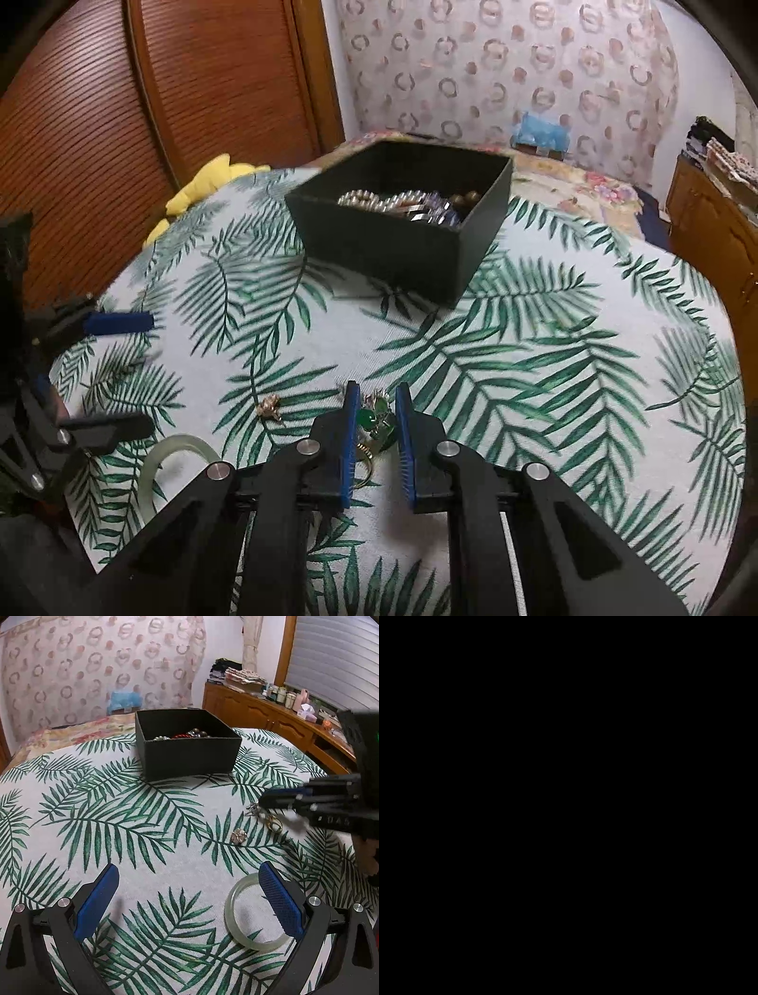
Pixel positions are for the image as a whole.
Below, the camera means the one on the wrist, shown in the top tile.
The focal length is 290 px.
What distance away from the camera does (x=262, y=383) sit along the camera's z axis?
0.158 meters

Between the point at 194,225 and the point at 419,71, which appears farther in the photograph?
the point at 419,71

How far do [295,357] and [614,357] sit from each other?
19.3 centimetres

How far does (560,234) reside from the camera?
207 millimetres

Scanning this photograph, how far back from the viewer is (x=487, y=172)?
205 mm

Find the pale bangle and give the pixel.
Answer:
(159, 462)

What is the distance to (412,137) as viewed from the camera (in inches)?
48.43

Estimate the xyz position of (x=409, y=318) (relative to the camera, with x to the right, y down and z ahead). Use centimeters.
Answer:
(1.9, -0.1, 17.3)

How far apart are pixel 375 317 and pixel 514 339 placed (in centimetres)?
8.3

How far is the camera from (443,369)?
0.148 meters

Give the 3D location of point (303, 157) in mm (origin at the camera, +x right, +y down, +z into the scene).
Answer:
(-339, -758, 1177)

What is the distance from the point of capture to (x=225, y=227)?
0.962 feet

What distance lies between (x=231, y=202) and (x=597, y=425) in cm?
44.5

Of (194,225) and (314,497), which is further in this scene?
(194,225)

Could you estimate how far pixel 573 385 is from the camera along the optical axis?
0.127 m

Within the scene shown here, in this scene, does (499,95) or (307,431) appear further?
(499,95)

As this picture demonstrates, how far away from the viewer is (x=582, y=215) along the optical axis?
2.369 ft

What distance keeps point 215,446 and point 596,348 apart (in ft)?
0.743
